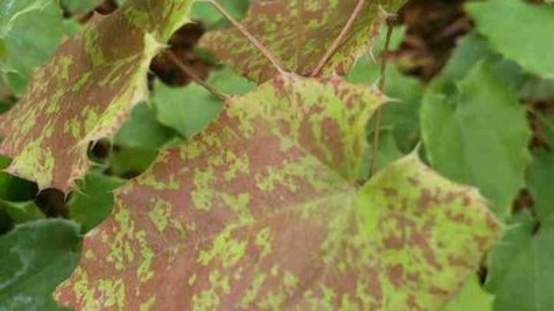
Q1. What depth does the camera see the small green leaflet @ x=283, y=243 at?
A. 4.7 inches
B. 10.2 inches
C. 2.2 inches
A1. B

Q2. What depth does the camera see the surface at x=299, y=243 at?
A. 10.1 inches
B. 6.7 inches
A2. A

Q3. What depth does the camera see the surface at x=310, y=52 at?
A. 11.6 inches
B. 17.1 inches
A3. A

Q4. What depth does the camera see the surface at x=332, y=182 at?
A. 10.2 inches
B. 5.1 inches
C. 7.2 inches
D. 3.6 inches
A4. A

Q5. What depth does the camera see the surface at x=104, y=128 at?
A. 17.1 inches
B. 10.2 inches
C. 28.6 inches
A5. B

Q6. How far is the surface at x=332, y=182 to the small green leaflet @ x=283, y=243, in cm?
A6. 1.4 centimeters

